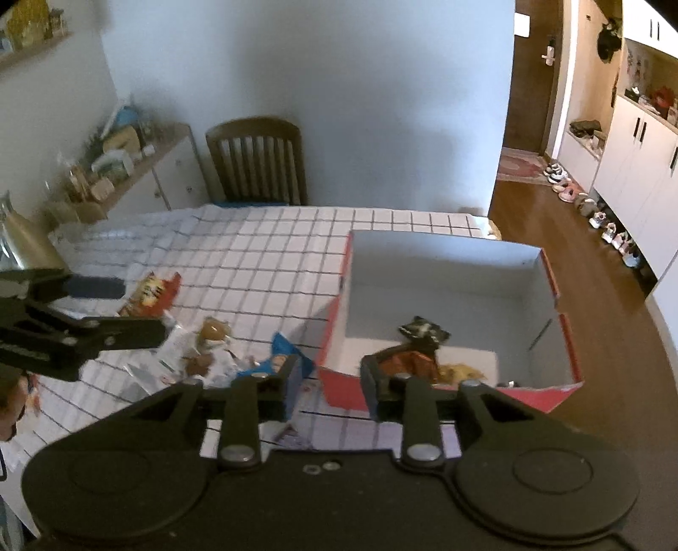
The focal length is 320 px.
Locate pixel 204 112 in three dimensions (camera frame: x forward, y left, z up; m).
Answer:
(1.074, 0.526, 0.722)

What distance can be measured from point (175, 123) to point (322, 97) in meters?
0.651

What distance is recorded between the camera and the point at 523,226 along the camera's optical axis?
5.644 ft

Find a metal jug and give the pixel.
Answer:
[17,241]

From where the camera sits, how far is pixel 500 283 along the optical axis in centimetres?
43.0

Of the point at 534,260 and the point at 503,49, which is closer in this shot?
the point at 534,260

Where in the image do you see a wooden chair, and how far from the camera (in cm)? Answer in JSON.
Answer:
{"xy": [259, 161], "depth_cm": 120.4}

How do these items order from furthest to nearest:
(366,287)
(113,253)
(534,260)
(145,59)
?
1. (145,59)
2. (113,253)
3. (366,287)
4. (534,260)

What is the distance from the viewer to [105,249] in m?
0.650

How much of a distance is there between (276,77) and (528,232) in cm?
165.4

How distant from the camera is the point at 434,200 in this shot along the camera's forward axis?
4.206ft

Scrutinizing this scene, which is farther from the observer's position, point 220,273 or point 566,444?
point 220,273

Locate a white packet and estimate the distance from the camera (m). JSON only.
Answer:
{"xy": [170, 352], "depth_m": 0.408}

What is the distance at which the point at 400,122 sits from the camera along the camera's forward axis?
3.422 feet

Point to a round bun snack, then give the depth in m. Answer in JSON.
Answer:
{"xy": [214, 330], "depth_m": 0.432}

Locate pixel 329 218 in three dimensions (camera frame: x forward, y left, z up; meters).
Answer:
(0.623, 0.007, 0.141)

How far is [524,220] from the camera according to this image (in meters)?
1.762

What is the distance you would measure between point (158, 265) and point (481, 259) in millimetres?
595

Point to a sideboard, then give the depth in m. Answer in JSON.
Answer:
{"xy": [137, 196], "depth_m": 0.891}

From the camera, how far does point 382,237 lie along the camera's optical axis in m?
0.420

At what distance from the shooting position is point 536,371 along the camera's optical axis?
0.346 meters

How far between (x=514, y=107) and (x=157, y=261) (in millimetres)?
2877
